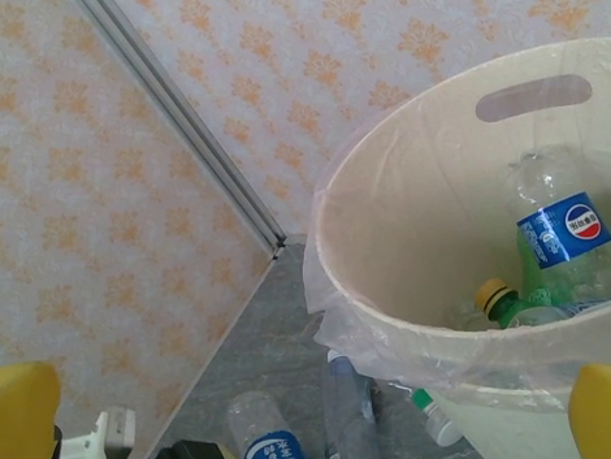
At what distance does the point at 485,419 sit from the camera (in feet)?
0.996

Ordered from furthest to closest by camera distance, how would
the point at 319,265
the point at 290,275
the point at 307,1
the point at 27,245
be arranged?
the point at 290,275, the point at 27,245, the point at 307,1, the point at 319,265

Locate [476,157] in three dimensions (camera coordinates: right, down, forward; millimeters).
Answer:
(152, -64, 445)

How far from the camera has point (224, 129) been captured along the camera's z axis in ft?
2.696

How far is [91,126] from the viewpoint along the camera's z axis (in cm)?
72.3

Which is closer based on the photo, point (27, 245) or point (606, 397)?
point (606, 397)

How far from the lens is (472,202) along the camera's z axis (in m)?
0.466

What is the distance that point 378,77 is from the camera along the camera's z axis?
59.5 cm

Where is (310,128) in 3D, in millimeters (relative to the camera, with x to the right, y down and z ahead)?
(7, -146, 722)

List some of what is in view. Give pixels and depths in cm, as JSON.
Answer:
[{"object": "blue-labelled bottle", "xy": [570, 233], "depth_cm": 37.4}, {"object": "metal frame post", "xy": [144, 79], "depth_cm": 76.9}]

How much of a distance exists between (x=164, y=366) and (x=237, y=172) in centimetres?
33.7

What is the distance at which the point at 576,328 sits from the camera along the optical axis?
21.1 centimetres

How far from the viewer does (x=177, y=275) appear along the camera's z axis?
83.5 centimetres

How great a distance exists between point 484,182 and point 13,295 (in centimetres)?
58.2

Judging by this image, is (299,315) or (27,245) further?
(299,315)

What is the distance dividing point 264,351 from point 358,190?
0.412 meters

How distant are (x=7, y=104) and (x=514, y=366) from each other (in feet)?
2.179

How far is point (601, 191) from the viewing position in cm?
42.7
